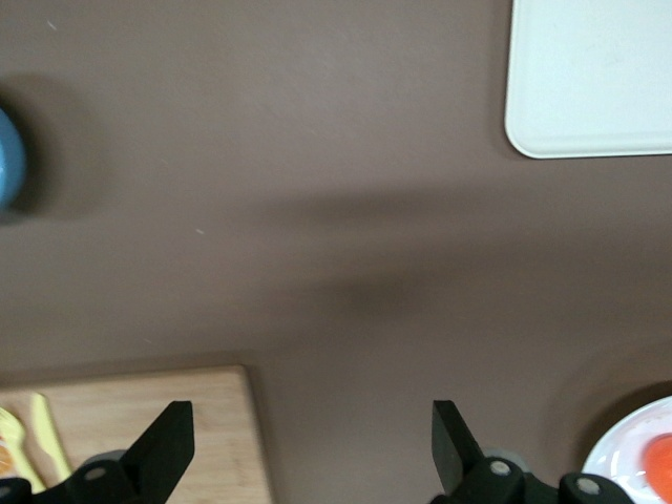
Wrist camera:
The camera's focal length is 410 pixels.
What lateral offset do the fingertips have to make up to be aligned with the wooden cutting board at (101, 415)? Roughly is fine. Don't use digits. left by twenty-six centimetres
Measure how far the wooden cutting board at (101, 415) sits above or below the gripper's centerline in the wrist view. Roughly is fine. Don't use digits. down by fourteen centimetres
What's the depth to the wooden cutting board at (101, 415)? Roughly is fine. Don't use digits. forty-five centimetres
